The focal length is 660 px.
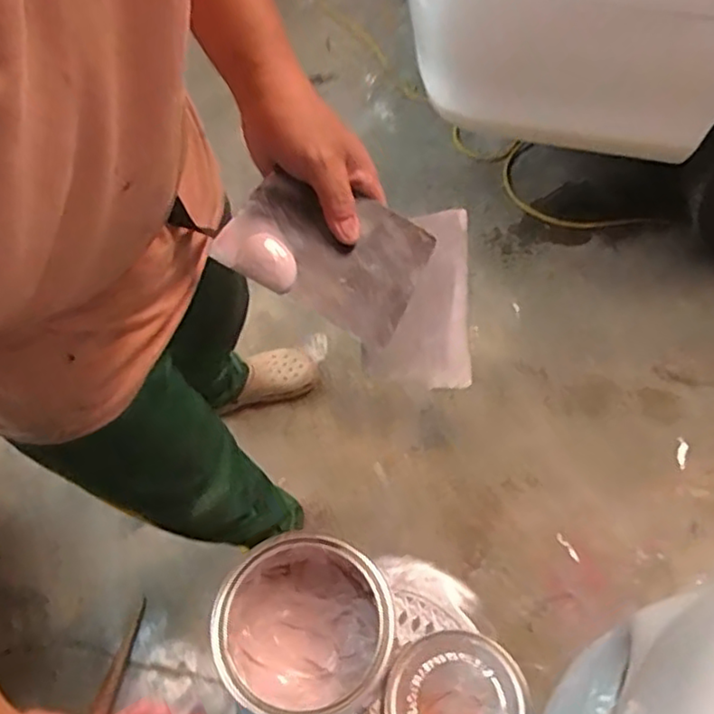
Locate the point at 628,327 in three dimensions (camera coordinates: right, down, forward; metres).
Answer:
(0.647, -0.070, 1.575)

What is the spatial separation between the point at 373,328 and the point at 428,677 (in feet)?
1.625

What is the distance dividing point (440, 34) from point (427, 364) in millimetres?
882

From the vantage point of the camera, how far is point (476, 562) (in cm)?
127.7

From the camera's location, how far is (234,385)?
1.364 metres

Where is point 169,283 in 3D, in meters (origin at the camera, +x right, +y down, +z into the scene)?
(-0.183, -0.072, 0.646)

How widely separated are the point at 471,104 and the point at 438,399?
61.7 centimetres

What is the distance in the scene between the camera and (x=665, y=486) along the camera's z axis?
1373mm

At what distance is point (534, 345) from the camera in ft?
5.161

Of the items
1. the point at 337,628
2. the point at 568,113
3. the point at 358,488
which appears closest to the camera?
the point at 337,628

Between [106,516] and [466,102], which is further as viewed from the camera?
[106,516]

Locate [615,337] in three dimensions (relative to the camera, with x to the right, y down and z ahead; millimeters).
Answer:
(610, -46, 1564)

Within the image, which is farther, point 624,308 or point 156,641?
point 624,308

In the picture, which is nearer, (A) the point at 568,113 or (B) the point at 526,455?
(A) the point at 568,113

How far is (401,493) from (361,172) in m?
0.967

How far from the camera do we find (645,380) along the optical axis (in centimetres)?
151.1

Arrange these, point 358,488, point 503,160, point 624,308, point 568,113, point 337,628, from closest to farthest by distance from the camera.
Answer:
point 337,628
point 568,113
point 358,488
point 624,308
point 503,160

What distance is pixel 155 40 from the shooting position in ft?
1.149

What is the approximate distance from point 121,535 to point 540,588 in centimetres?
84.2

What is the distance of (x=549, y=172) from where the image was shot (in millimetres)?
1934

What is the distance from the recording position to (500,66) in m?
1.182

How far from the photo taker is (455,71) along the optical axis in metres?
1.203

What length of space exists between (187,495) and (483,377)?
0.890 metres
